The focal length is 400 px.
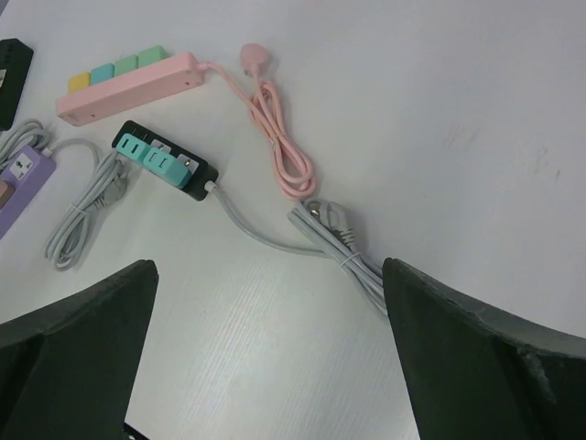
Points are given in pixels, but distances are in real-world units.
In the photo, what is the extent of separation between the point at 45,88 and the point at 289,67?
0.426 metres

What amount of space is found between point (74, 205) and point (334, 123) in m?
0.366

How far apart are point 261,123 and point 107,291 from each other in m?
0.427

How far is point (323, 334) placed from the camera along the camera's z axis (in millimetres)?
437

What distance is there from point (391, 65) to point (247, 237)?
0.279 metres

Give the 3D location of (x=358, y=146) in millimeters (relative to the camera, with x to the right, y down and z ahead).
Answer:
(78, -89, 482)

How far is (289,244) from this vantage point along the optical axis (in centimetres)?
47.1

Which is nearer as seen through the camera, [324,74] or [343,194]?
[343,194]

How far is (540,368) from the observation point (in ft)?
0.209

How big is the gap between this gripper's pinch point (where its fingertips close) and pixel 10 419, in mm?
94

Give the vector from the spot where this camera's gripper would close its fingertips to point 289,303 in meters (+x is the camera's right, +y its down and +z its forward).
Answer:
(0.006, 0.079, 0.305)

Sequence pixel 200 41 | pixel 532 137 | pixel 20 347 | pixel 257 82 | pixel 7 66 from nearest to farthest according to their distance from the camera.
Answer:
pixel 20 347 < pixel 532 137 < pixel 257 82 < pixel 200 41 < pixel 7 66

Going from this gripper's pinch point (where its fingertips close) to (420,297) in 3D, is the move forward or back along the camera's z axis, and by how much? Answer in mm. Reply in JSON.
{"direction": "back", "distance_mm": 37}

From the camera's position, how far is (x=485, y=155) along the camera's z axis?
17.48 inches

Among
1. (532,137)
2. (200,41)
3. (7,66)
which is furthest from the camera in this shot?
(7,66)

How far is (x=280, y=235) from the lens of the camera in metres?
0.477

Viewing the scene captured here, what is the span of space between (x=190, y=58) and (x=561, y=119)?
0.449 meters

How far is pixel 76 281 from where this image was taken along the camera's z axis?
1.746ft

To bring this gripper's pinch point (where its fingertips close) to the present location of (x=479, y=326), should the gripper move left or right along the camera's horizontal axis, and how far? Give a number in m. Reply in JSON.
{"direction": "right", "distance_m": 0.049}

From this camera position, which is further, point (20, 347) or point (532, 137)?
point (532, 137)

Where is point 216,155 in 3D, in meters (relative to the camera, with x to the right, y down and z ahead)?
(-0.103, -0.087, 0.527)

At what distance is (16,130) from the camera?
0.590 meters

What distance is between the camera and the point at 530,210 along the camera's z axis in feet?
1.375

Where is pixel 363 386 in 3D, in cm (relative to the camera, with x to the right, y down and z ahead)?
(7.3, 17.3, 41.4)

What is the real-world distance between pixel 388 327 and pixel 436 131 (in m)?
0.228

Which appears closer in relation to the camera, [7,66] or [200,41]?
[200,41]

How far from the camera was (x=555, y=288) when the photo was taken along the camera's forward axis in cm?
39.6
